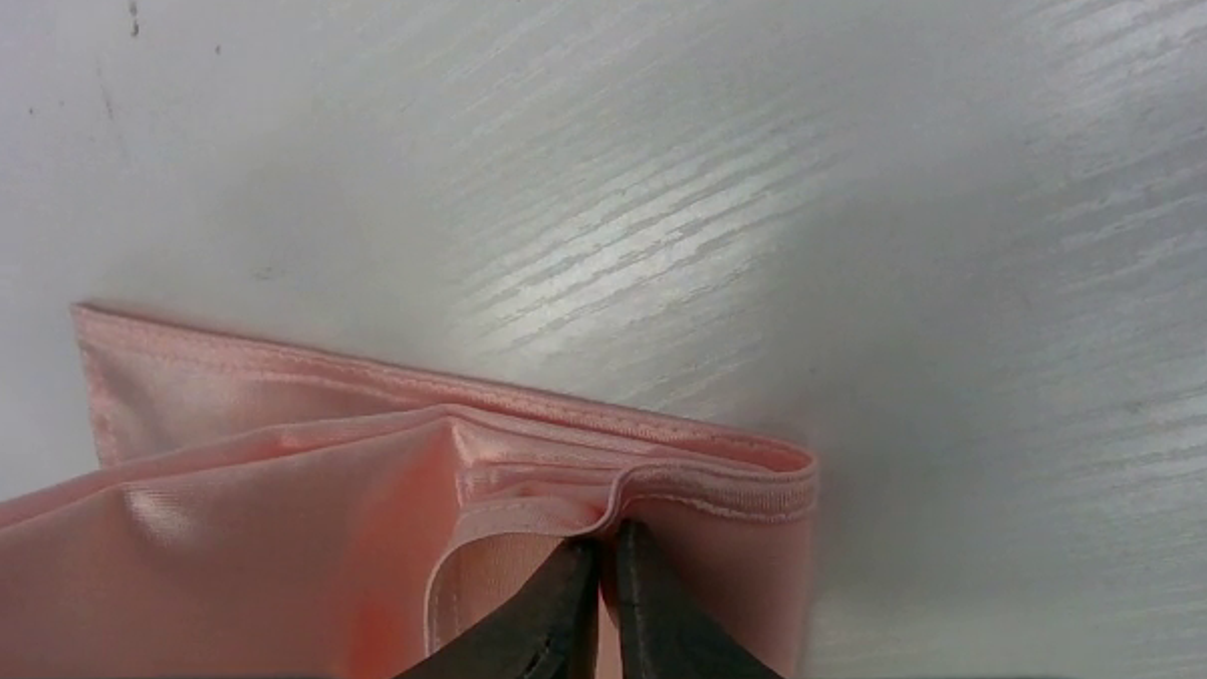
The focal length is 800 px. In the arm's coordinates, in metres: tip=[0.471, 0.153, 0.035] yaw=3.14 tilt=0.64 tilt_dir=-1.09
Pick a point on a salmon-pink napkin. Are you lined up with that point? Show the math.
Salmon-pink napkin: pixel (296, 511)
Spot straight below the gripper: (616, 536)
Offset right in the image: about -0.073 m
Offset up in the image: about -0.002 m
Image right, in the arm's axes = (cos(yaw), sin(yaw)) = (cos(3.14), sin(3.14)) = (-1.000, 0.002)
Image up, in the arm's axes = (-sin(yaw), cos(yaw)) = (-0.002, -1.000)
Move = offset right * image right + offset up * image up = -0.073 * (-1.000, 0.002) + (-0.002) * (-0.002, -1.000) = (0.073, 0.002) m
Goal = tip + move = (0.471, 0.153) + (0.073, 0.002) = (0.544, 0.155) m
Distance to move = sqrt(0.073^2 + 0.002^2) = 0.073 m
Lined up (within 0.02 m)? 0.073 >= 0.02, so no
